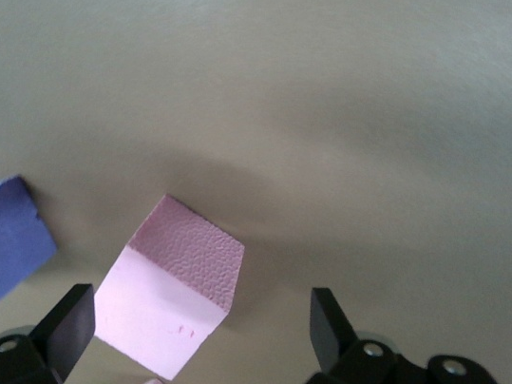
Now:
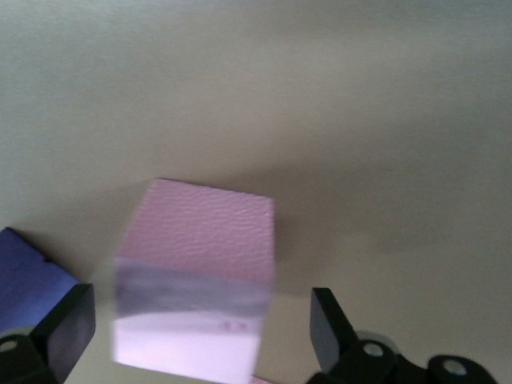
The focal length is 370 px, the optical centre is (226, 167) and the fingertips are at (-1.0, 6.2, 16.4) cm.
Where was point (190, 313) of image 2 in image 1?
[157, 309]
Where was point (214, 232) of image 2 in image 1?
[197, 255]
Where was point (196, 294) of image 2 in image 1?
[169, 297]
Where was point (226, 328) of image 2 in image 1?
[178, 330]
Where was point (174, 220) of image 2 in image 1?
[171, 234]
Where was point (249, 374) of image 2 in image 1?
[175, 374]
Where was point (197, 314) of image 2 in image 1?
[162, 311]
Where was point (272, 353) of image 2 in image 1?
[196, 365]
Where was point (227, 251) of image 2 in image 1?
[204, 274]
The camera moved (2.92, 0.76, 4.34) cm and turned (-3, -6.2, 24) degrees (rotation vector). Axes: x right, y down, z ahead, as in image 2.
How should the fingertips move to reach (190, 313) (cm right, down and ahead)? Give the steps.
Same point in image 1: (157, 309)
Lens distortion: small
With the camera's turn undone = (157, 309) rotated by (3, 6.2, -24) degrees = (255, 294)
Disparity in x = 255 - 190 = 65 px
Pixels from centre = 255 - 226 = 29 px
Depth = (focal length × move right - pixels from centre × move ahead) / disparity = (370 × 2.92 - 29 × 4.34) / 65 = (1080.4 - 125.86) / 65 = 954.54 / 65 = 14.7 cm
Right of the camera = (x - centre x) × depth / focal length = (190 - 226) × 14.7 / 370 = -1.4 cm
Down from the camera = (y - centre y) × depth / focal length = (313 - 167) × 14.7 / 370 = 5.8 cm
From the fingertips = (right, down, depth) - fingertips = (-1.4, 5.8, 14.7) - (-1.0, 6.2, 16.4) = (-0.4, -0.4, -1.7) cm
Between the fingers? yes
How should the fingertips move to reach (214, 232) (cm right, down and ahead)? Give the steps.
Same point in image 1: (197, 255)
Lens distortion: small
With the camera's turn undone = (197, 255) rotated by (3, 6.2, -24) degrees = (270, 231)
Disparity in x = 270 - 214 = 56 px
Pixels from centre = 270 - 226 = 44 px
Depth = (focal length × move right - pixels from centre × move ahead) / disparity = (370 × 2.92 - 44 × 4.34) / 56 = (1080.4 - 190.96) / 56 = 889.44 / 56 = 15.9 cm
Right of the camera = (x - centre x) × depth / focal length = (214 - 226) × 15.9 / 370 = -0.5 cm
Down from the camera = (y - centre y) × depth / focal length = (232 - 167) × 15.9 / 370 = 2.8 cm
From the fingertips = (right, down, depth) - fingertips = (-0.5, 2.8, 15.9) - (-1.0, 6.2, 16.4) = (0.5, -3.4, -0.5) cm
Between the fingers? no
